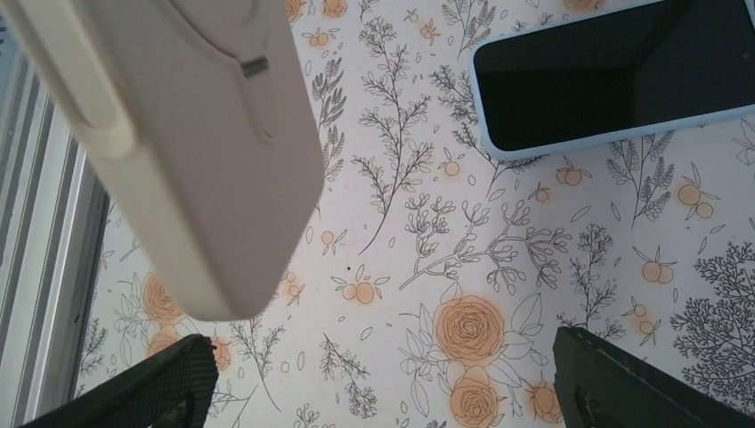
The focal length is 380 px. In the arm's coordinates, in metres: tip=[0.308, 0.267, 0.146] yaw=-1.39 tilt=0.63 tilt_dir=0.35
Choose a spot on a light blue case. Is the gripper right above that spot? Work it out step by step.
Light blue case: at (725, 115)
Going straight down, the gripper lands at: (418, 313)
Error right in the image ≈ 0.168 m
Error up in the image ≈ 0.106 m
Image right, in the arm's axes = (cos(yaw), sin(yaw)) = (cos(-1.39), sin(-1.39)) = (0.180, -0.984)
Image up, in the arm's axes = (-sin(yaw), cos(yaw)) = (0.984, 0.180)
Move = error right · image right + error up · image up = 0.168 · (0.180, -0.984) + 0.106 · (0.984, 0.180) = (0.135, -0.146) m
Target = tip + move = (0.308, 0.267) + (0.135, -0.146) = (0.443, 0.121) m
Distance to move = √(0.135² + (-0.146)²) = 0.199 m
Lined up (within 0.02 m)? 0.199 ≥ 0.02, so no
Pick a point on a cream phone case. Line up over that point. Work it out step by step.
Cream phone case: at (171, 73)
Going straight down, the gripper lands at: (418, 313)
Error right in the image ≈ -0.026 m
Error up in the image ≈ 0.048 m
Image right, in the arm's axes = (cos(yaw), sin(yaw)) = (cos(-1.39), sin(-1.39)) = (0.180, -0.984)
Image up, in the arm's axes = (-sin(yaw), cos(yaw)) = (0.984, 0.180)
Move = error right · image right + error up · image up = -0.026 · (0.180, -0.984) + 0.048 · (0.984, 0.180) = (0.043, 0.034) m
Target = tip + move = (0.308, 0.267) + (0.043, 0.034) = (0.351, 0.301) m
Distance to move = √(0.043² + 0.034²) = 0.055 m
Lined up to begin with (within 0.02 m)? 0.055 ≥ 0.02, so no
